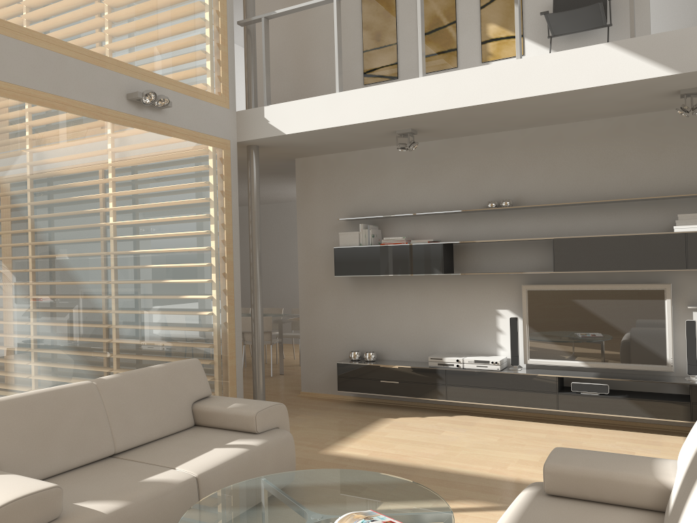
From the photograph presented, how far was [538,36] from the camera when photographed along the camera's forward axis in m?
5.59

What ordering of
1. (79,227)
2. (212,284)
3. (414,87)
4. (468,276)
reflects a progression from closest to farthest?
(79,227)
(414,87)
(212,284)
(468,276)

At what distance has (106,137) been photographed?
4552mm

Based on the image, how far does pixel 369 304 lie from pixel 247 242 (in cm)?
604

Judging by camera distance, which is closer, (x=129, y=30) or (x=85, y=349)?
(x=85, y=349)

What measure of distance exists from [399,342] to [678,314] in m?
2.59

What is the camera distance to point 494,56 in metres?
5.78

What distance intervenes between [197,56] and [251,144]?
0.99 meters

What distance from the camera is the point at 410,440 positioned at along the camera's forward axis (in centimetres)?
501

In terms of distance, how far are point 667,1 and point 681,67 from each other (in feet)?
8.37

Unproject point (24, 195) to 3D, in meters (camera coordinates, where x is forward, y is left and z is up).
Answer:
(3.97, 2.13, 0.44)

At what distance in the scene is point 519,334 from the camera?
569 centimetres

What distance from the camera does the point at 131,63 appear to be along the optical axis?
4.78 meters

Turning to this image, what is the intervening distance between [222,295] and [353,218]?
1.60m

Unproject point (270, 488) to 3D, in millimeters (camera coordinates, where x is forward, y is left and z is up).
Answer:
(2991, 386, -1125)

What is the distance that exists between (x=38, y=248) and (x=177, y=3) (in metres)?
2.54

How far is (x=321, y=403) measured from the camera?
645 cm

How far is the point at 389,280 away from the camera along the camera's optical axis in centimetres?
634

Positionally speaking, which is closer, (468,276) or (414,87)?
(414,87)

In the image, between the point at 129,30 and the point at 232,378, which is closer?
the point at 129,30

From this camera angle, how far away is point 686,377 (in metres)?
4.97

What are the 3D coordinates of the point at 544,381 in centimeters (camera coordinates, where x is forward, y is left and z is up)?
(530, -172, -105)

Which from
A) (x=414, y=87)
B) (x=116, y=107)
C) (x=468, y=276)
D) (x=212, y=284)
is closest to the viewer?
(x=116, y=107)
